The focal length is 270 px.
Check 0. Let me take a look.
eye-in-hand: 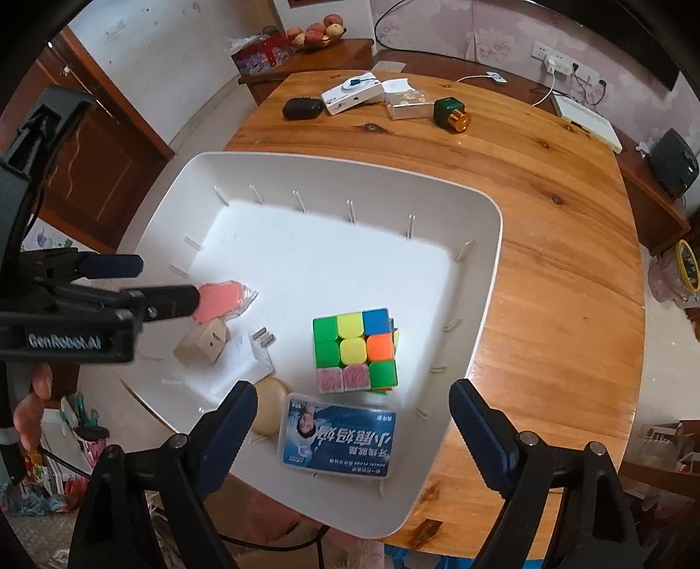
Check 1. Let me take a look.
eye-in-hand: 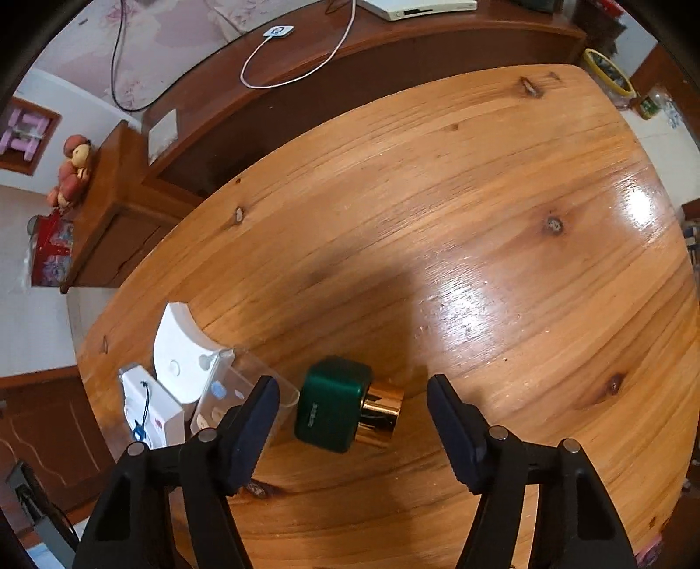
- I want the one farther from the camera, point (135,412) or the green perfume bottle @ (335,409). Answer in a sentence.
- From the camera's viewpoint, the farther of point (135,412) and the green perfume bottle @ (335,409) is point (135,412).
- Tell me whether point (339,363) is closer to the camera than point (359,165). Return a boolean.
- true
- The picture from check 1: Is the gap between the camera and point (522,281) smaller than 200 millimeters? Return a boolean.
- true
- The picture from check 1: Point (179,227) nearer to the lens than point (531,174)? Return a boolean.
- false
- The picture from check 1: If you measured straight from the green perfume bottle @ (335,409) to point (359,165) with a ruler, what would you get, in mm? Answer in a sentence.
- The 3D distance between the green perfume bottle @ (335,409) and point (359,165) comes to 125 millimeters.
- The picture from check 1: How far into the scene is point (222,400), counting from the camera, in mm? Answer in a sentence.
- The camera sees point (222,400) at a depth of 123 millimeters.
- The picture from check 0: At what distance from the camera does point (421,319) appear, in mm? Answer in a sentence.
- The camera sees point (421,319) at a depth of 230 millimeters.
